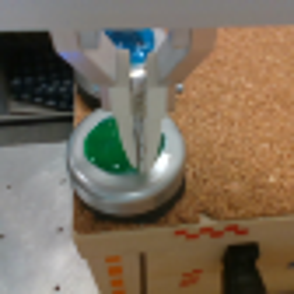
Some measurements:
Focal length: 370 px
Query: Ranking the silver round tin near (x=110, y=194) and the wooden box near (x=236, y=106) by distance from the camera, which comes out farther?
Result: the wooden box
